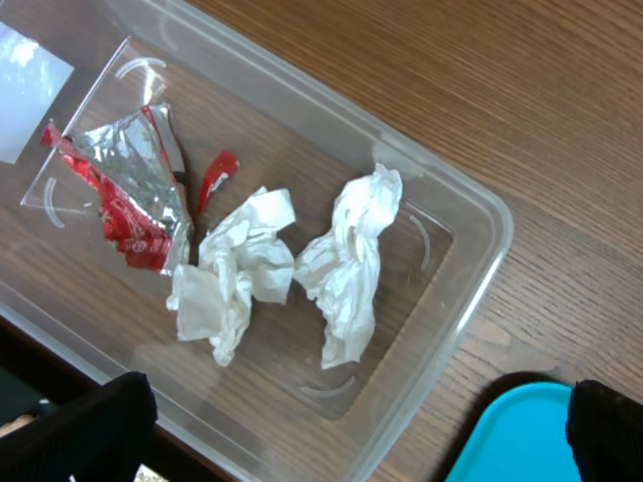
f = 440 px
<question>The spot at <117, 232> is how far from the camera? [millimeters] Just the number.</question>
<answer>293</answer>
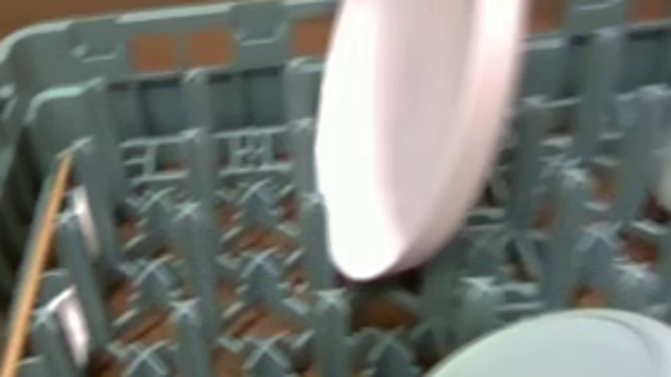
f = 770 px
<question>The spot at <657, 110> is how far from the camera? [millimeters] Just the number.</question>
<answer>374</answer>
